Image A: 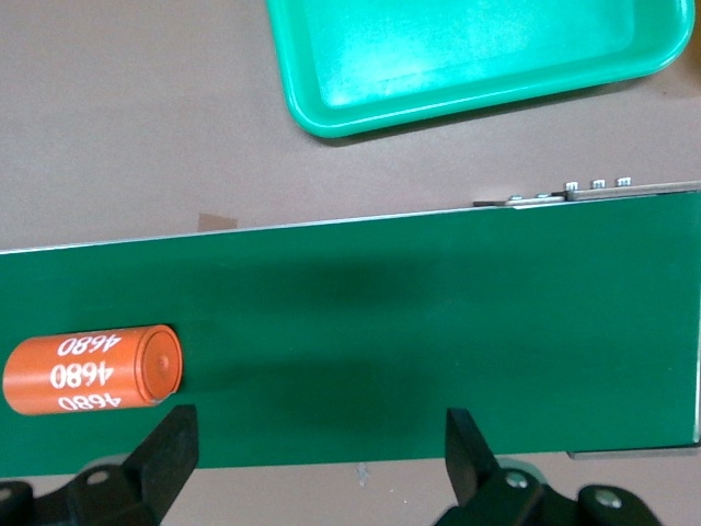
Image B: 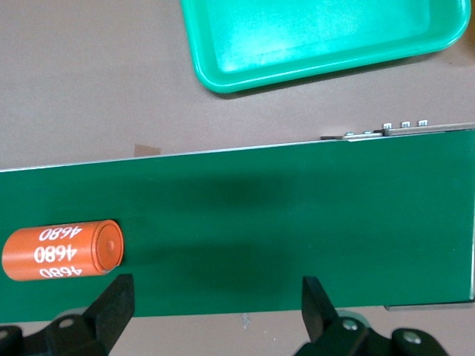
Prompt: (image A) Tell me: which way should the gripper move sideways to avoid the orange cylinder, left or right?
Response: right

